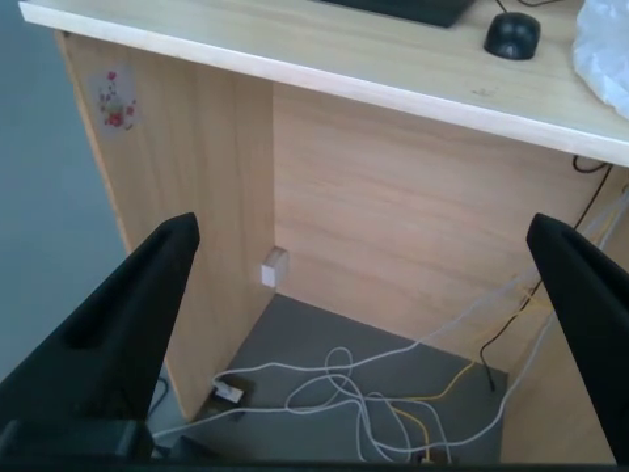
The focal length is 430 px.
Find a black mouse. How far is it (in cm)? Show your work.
Pixel: (511, 41)
Endpoints: (489, 27), (536, 43)
Span in the image = √((536 − 489)² + (43 − 27)²) = 50 px
Real span ≈ 5.0 cm
Distance from the camera = focal length × real span ÷ span in the image = 430 × 5.0 ÷ 50 = 43.0 cm
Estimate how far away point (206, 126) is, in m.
0.720
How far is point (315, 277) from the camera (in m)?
1.219
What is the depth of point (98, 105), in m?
0.516
